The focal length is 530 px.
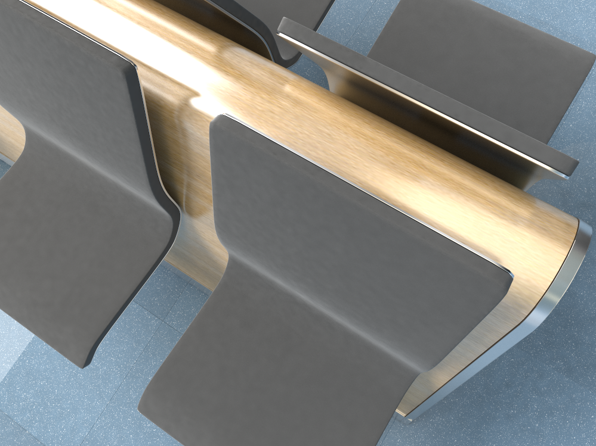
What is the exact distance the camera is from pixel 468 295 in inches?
29.2

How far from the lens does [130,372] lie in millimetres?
1612

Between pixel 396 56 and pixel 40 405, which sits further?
pixel 40 405

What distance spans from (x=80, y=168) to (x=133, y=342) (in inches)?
23.2

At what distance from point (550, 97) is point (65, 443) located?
164cm

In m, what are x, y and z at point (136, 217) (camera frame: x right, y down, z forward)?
(-0.40, -0.01, 1.31)

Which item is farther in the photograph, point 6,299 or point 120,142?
point 6,299

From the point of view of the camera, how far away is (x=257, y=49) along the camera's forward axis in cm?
126

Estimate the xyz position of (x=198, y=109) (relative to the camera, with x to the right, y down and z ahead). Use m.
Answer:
(-0.18, -0.20, 0.94)

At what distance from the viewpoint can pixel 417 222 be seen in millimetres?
730

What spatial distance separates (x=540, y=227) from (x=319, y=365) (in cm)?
59

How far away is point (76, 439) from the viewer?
1581 millimetres

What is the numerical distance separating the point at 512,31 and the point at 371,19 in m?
0.63

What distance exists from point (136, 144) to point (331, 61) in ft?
1.31

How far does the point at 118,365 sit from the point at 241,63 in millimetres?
1088

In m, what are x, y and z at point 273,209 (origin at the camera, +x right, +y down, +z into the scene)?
(-0.04, -0.02, 0.87)

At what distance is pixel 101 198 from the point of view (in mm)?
1339

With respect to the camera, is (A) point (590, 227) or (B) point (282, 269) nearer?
(A) point (590, 227)

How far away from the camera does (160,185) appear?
3.66ft

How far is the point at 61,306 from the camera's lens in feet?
4.13

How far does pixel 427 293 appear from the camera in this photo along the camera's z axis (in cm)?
79

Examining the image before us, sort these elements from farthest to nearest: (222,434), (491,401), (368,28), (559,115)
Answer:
1. (368,28)
2. (491,401)
3. (559,115)
4. (222,434)

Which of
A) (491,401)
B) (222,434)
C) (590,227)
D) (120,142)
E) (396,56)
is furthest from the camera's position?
(491,401)
